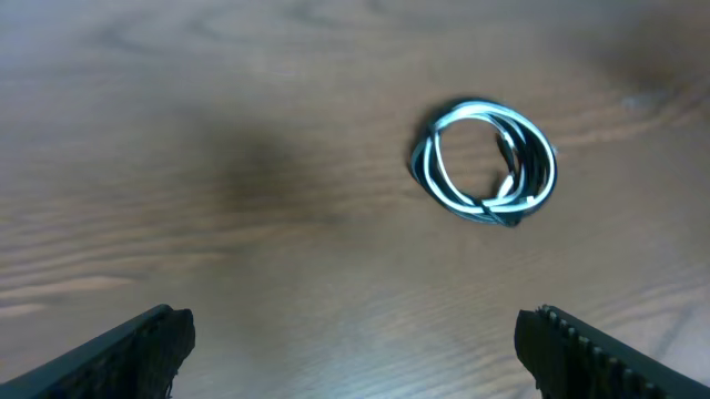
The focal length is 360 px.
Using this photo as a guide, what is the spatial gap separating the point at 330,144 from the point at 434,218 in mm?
122

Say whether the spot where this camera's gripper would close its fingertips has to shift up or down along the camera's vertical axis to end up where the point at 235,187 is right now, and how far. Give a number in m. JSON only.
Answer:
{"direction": "up", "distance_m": 0.045}

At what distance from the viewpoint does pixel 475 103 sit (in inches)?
14.30

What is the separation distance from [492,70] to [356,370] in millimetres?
351

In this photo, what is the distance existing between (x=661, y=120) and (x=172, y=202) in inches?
21.50

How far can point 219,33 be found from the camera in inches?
14.85

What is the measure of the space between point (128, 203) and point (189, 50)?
169 mm

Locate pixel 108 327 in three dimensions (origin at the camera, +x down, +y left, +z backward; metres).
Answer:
(0.096, 0.188, -0.268)

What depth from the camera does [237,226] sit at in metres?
0.309

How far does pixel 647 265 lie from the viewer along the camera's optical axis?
1.167ft

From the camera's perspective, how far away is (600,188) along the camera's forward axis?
0.380 metres

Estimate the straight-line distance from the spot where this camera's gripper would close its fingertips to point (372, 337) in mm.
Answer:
214

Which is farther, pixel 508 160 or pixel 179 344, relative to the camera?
pixel 508 160

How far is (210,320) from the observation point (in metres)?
0.280

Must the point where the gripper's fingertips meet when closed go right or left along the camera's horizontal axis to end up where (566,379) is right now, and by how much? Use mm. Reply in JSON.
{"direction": "right", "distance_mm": 46}

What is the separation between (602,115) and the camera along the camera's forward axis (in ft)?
1.368

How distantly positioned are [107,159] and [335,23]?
27.0cm

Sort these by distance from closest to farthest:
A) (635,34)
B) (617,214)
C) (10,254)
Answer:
(10,254) → (617,214) → (635,34)

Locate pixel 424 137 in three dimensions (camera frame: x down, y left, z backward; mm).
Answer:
(-60, -64, -348)

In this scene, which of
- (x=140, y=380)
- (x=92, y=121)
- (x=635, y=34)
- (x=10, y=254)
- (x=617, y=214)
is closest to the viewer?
(x=140, y=380)

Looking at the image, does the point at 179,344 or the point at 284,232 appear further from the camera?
the point at 284,232

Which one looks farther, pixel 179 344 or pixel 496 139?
pixel 496 139

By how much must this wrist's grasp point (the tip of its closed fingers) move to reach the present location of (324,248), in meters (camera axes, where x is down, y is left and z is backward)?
(0.009, 0.028, -0.219)

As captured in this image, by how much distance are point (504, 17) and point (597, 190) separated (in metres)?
0.241

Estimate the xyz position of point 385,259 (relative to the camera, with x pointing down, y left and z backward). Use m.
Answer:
(0.053, -0.024, -0.318)

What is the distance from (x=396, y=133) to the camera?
36.6 cm

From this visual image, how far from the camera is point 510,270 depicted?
13.08 inches
